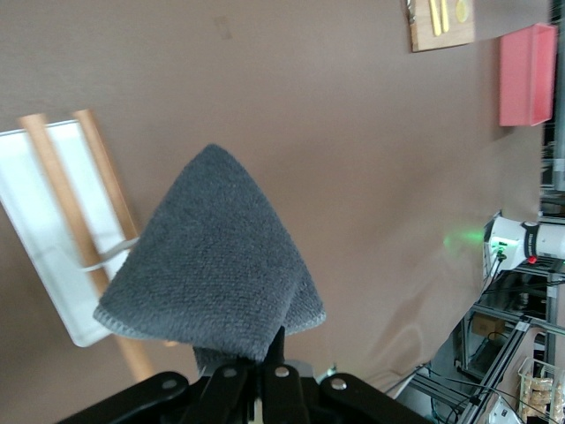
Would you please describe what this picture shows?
A black gripper holds a grey cloth above a brown surface, with a white object with wooden bars on the left, and a pink container, a white device with a green light and metal framing on the right.
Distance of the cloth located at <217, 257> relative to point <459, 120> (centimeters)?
106.7 centimeters
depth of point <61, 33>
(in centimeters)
34.9 centimeters
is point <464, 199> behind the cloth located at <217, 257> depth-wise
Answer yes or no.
Yes
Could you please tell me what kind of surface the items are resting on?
A smooth brown tabletop.
